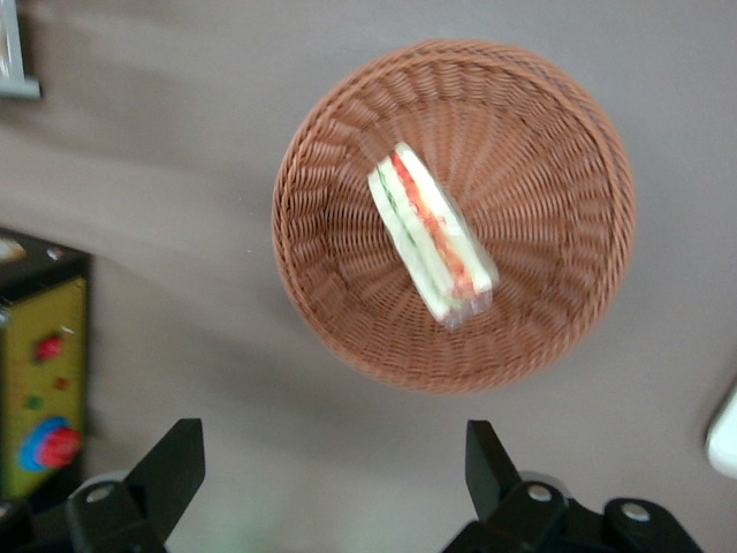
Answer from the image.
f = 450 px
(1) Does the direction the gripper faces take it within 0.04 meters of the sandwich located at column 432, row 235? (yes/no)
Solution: No
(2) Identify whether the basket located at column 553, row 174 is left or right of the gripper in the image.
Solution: Right
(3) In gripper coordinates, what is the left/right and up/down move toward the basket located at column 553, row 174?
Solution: Right by 16.8 centimeters, then up by 10.7 centimeters
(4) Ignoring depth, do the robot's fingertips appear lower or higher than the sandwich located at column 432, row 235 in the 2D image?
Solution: Lower
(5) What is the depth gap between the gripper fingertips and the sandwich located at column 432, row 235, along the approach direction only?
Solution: 17.2 centimeters
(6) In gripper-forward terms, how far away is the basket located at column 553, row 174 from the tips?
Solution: 23.6 centimeters
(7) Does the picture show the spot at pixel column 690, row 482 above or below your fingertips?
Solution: Below
